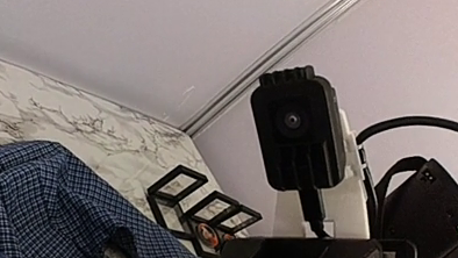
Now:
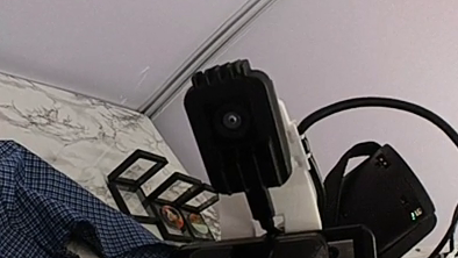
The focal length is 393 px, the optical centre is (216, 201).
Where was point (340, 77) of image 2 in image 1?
[380, 109]
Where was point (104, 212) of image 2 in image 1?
[142, 222]
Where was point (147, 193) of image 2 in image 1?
[184, 209]
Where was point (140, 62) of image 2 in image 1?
[185, 80]
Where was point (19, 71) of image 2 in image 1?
[67, 78]
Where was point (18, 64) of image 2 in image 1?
[66, 71]
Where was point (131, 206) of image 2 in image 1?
[169, 220]
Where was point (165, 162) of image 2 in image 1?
[205, 180]
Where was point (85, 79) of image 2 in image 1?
[131, 93]
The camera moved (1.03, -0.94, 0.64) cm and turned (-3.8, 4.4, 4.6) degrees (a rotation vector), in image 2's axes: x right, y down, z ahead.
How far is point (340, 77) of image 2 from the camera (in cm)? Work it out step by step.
Match in image 1: (380, 109)
Lens distortion: too large to triangulate
Estimated depth ≈ 75.2 cm
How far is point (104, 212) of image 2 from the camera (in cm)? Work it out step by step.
Match in image 1: (142, 222)
Lens distortion: small
Without the rotation = (142, 222) rotated by (3.8, -4.4, -4.6) degrees = (111, 203)
Parallax in y = 203 − 212 = -9 px, too small to triangulate
Estimated depth ≈ 47.9 cm
